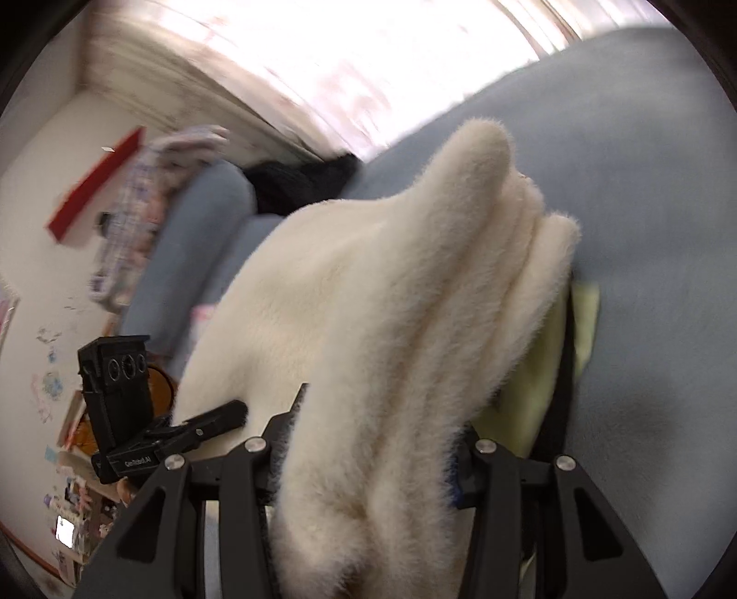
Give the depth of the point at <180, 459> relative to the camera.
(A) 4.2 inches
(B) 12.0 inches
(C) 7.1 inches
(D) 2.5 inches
(D) 2.5 inches
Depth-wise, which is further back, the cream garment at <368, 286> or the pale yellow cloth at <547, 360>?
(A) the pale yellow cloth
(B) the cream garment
(A) the pale yellow cloth
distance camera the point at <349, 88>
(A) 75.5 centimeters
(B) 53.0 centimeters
(A) 75.5 centimeters
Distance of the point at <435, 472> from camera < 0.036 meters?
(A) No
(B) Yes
(A) No
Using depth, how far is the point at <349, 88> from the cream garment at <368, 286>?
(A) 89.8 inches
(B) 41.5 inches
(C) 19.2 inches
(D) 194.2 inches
(B) 41.5 inches
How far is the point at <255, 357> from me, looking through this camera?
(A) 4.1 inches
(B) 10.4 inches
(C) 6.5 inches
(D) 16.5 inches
(C) 6.5 inches
